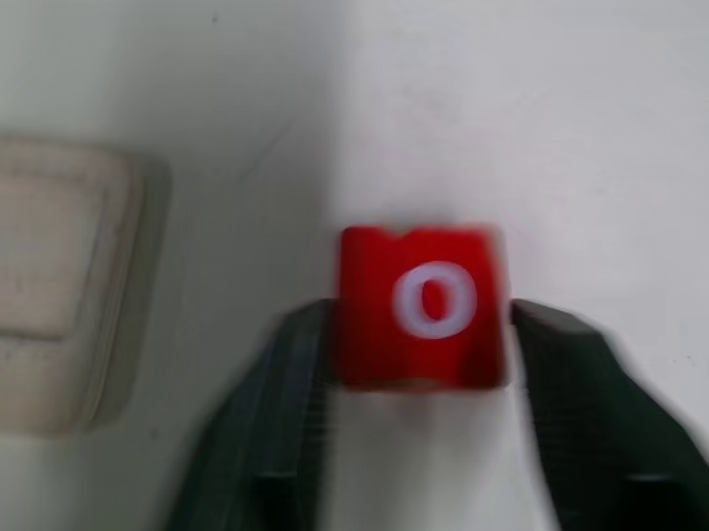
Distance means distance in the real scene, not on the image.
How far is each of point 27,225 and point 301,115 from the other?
6.4cm

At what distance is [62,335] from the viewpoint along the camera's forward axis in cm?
10.2

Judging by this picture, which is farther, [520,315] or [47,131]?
[47,131]

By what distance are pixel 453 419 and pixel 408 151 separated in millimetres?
63

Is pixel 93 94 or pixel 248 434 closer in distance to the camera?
pixel 248 434

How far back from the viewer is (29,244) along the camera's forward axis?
4.17 inches

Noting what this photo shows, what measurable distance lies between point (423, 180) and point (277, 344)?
65mm

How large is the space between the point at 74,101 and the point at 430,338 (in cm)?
9.7

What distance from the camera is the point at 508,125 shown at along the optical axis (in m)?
0.130

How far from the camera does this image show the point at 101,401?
10.2 centimetres

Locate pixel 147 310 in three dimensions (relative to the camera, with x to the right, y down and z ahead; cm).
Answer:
(-4.2, 0.9, 10.9)

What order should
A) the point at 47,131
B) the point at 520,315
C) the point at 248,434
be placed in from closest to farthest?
1. the point at 248,434
2. the point at 520,315
3. the point at 47,131

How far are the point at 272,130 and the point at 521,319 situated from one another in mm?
75

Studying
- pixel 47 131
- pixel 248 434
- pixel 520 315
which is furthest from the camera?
pixel 47 131

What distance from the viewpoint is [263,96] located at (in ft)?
0.424

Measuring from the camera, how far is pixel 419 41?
0.439 ft

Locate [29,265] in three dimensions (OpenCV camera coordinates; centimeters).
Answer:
(-6.4, 0.0, 10.5)

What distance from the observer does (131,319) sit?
0.352 ft

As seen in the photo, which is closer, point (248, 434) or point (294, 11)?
point (248, 434)

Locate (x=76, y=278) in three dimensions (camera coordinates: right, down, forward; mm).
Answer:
(-55, 3, 105)

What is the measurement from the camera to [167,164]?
0.395 ft

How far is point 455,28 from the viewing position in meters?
0.135
